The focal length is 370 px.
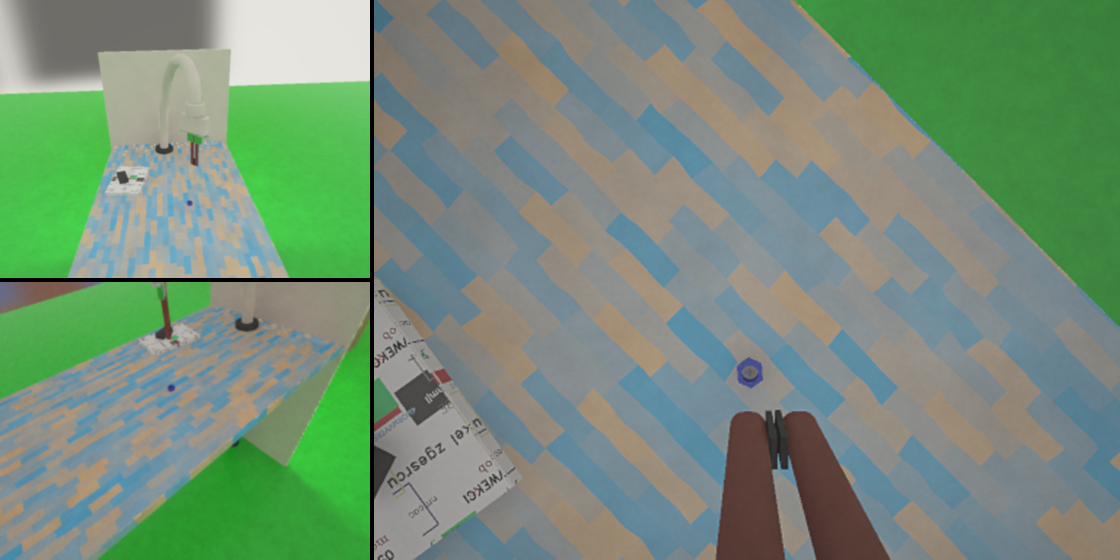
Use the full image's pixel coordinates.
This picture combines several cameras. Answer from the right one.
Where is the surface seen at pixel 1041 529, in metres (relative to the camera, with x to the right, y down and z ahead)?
(0.235, 0.199, 0.297)

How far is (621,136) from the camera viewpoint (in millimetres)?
297

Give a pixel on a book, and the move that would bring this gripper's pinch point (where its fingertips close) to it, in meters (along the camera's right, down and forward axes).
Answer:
[425, 442], offset (-0.254, 0.071, 0.146)

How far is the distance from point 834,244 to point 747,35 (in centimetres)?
18.0

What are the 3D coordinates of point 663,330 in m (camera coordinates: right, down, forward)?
(-0.067, 0.040, 0.296)

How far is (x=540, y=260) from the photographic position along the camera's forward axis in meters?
0.296

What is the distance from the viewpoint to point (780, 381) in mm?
296

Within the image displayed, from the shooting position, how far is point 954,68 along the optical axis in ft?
3.480

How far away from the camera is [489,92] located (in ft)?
0.974

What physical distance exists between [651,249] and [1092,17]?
1498 mm

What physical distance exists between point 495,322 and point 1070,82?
4.871 feet

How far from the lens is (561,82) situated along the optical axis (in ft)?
0.974

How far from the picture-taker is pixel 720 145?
0.975ft

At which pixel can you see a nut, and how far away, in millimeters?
(750, 381), 289 millimeters

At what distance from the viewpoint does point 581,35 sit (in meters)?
0.297

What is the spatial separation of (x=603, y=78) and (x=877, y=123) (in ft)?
0.727
